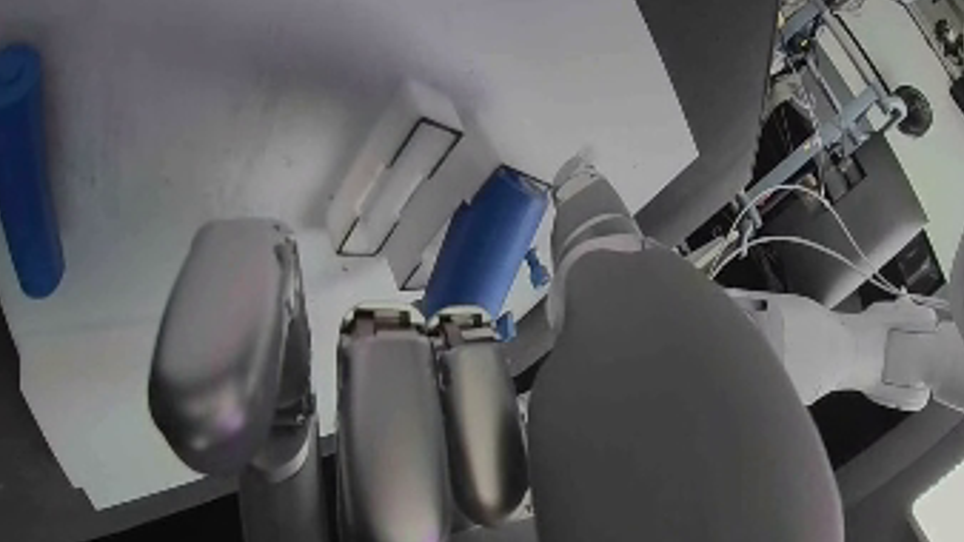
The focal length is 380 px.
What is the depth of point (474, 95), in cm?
12.5
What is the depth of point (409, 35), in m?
0.09
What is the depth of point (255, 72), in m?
0.07
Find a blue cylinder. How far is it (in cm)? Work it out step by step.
Position in the image: (486, 241)
Endpoints: (449, 232), (521, 266)
Size in pixels = sqrt((521 - 449)**2 + (266 - 232)**2) = 80 px
Physical size ~ 3.0 cm
Distance from the camera = focal length * physical size / size in pixels = 380 * 3.0 / 80 = 14.2 cm
